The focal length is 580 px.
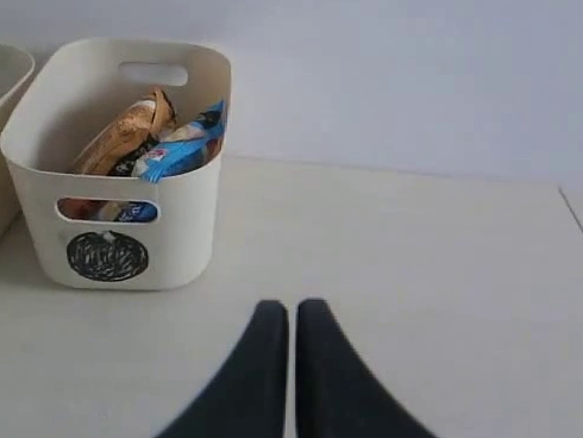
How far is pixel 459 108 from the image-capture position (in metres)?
0.655

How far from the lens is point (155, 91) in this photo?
0.589 m

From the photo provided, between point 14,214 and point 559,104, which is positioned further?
point 559,104

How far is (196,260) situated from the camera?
0.540 metres

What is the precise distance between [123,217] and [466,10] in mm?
389

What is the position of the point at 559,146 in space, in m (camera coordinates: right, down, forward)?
(0.314, -0.085, 0.683)

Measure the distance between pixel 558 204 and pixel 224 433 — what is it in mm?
709

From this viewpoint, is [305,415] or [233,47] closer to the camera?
[305,415]

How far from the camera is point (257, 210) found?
0.645m

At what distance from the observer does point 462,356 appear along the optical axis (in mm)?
524

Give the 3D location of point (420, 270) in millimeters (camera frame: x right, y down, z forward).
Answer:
(131, 52, 598)

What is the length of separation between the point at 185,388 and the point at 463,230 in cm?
34.6

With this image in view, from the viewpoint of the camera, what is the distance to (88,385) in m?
0.473

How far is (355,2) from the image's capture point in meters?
0.579

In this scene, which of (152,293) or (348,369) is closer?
(348,369)

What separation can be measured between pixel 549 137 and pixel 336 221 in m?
0.270

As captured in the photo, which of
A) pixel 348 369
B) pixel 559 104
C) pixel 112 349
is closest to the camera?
pixel 348 369

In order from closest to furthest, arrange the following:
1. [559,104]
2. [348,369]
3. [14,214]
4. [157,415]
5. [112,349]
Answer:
1. [348,369]
2. [157,415]
3. [112,349]
4. [14,214]
5. [559,104]

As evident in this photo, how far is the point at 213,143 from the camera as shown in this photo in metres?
0.509

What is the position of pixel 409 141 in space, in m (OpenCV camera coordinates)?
(0.140, -0.092, 0.689)

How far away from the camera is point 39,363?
1.587 ft

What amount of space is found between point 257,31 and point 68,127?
21.8 cm

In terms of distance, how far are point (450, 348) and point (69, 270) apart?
1.120 feet
